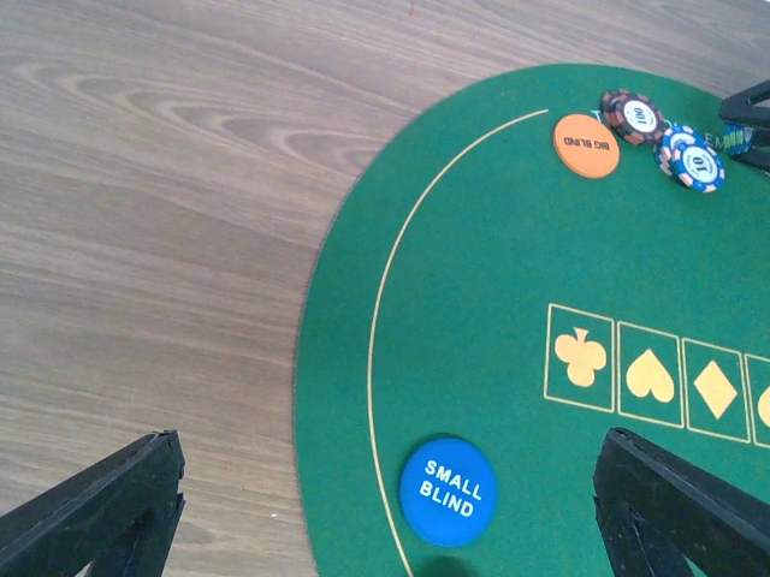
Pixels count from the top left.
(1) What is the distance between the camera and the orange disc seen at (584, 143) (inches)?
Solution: Roughly 12.5 inches.
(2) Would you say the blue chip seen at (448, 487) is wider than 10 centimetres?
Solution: No
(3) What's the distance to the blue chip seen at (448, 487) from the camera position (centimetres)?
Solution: It's 22.4 centimetres away.
